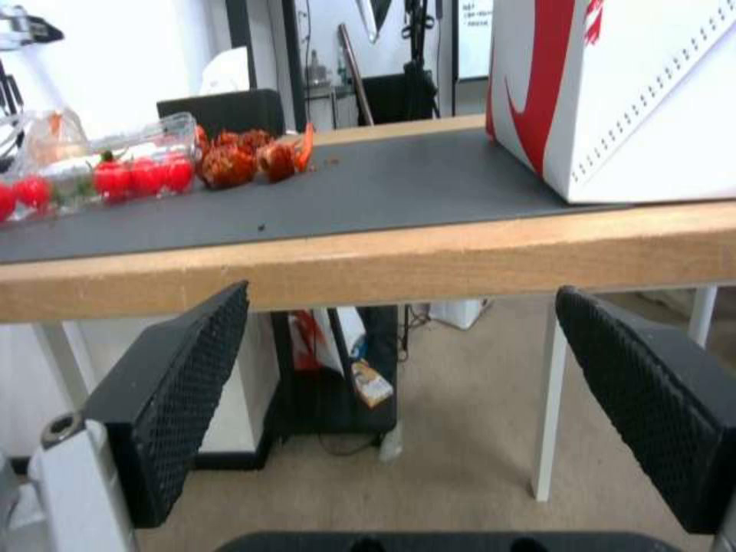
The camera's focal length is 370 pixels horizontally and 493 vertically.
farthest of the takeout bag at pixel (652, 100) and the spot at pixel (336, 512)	the spot at pixel (336, 512)
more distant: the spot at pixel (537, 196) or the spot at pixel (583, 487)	the spot at pixel (583, 487)
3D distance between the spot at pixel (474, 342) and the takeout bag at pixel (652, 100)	56.8in
